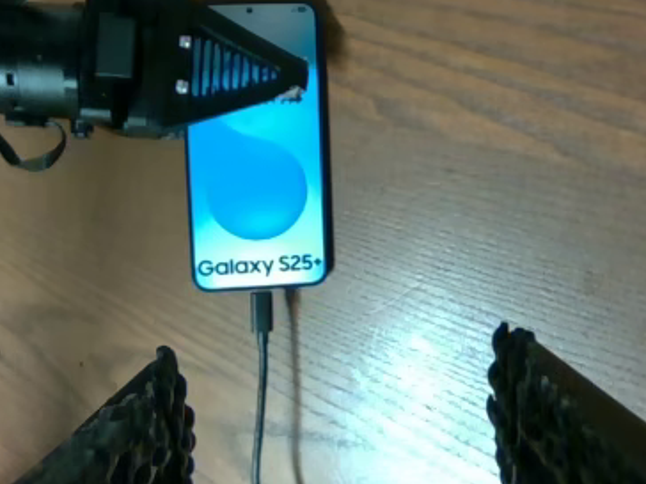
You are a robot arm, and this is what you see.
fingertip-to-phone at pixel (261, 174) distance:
217 mm
